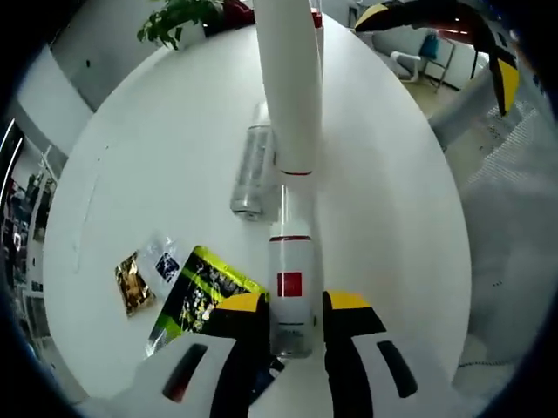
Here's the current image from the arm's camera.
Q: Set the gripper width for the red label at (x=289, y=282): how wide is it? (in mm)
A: It's about 14 millimetres across.
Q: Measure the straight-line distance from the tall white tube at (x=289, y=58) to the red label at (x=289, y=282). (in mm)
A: They're about 111 millimetres apart.
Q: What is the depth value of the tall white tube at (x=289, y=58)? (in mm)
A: Somewhere near 50 millimetres.
